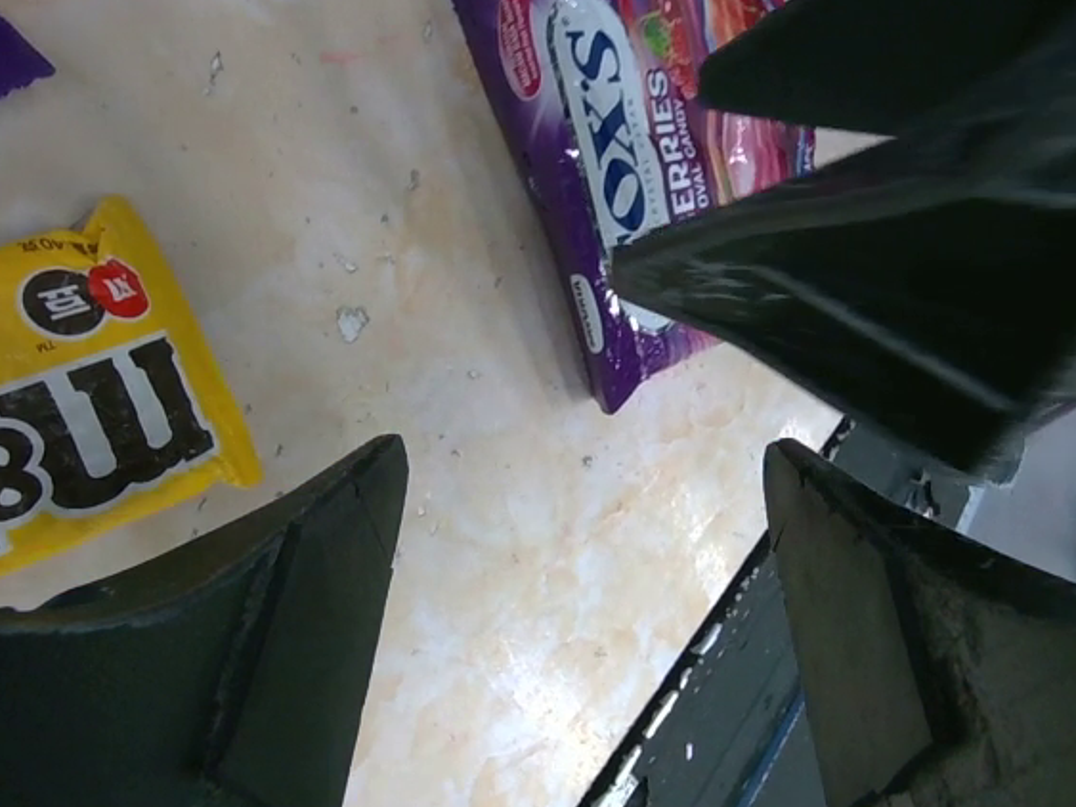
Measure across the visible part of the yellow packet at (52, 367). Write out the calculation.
True size ≈ 5.3 cm
Edge pixels: (9, 246), (110, 526)
Apparent size = sqrt((110 - 9)^2 + (526 - 246)^2) = 298 px
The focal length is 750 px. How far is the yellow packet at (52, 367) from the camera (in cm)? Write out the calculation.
Distance = focal length * true size / apparent size = 750 * 5.3 / 298 = 13.3 cm
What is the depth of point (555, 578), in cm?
23.0
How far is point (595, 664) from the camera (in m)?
0.240
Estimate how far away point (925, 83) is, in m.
0.159
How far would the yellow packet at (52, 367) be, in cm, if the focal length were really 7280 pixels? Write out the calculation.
Distance = focal length * true size / apparent size = 7280 * 5.3 / 298 = 129.5 cm
